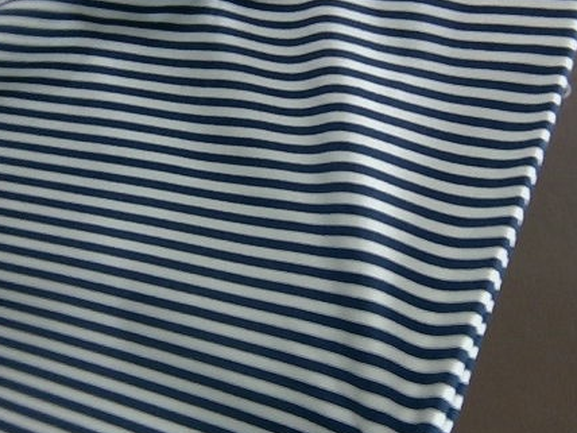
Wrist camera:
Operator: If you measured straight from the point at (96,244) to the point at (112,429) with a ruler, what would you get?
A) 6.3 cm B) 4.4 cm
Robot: A
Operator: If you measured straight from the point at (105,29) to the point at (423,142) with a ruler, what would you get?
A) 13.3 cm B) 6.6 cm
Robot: A
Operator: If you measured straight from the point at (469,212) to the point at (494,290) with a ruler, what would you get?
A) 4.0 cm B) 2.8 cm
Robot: B
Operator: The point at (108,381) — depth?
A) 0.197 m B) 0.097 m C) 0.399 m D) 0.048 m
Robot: A
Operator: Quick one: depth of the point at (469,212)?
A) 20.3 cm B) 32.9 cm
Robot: A
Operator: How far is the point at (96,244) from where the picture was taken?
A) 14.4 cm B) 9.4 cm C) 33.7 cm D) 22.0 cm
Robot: D
